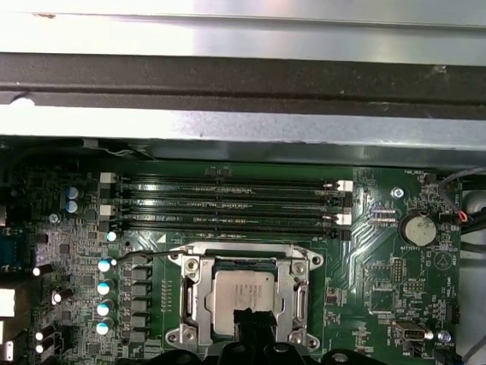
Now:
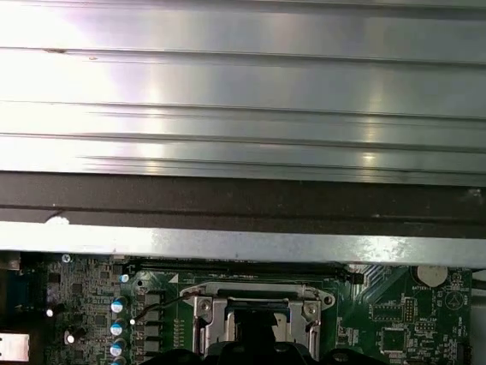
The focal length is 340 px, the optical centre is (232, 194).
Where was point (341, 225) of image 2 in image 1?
[306, 104]
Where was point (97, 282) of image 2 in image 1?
[84, 242]
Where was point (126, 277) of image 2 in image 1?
[113, 235]
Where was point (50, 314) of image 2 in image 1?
[36, 273]
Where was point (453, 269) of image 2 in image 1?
[442, 228]
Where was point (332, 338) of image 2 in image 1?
[320, 298]
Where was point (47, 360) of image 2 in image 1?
[34, 321]
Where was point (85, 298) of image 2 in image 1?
[73, 259]
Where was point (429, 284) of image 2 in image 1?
[417, 243]
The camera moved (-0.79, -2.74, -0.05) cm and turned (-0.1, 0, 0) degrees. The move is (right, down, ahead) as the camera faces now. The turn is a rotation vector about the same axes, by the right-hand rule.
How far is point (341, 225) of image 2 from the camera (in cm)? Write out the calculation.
Match in image 1: (306, 104)
Lens distortion: small
Without the rotation = (306, 104) rotated by (0.1, 0, 0) degrees = (306, 103)
Parallax in y = 103 - 225 = -122 px
Pixels from centre = 103 - 194 = -91 px
Depth = (focal length * move down - pixels from centre * move ahead) / parallax = (340 * (-2.74) - (-91) * (-0.05)) / (-122) = (-931.6 - 4.55) / (-122) = -936.15 / (-122) = 7.7 cm
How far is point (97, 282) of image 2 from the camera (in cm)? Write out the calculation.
Match in image 1: (84, 242)
Lens distortion: small
Without the rotation = (84, 242) rotated by (0.1, 0, 0) degrees = (84, 241)
Parallax in y = 241 - 282 = -41 px
Pixels from centre = 241 - 194 = 47 px
Depth = (focal length * move down - pixels from centre * move ahead) / parallax = (340 * (-2.74) - 47 * (-0.05)) / (-41) = (-931.6 - (-2.35)) / (-41) = -929.25 / (-41) = 22.7 cm
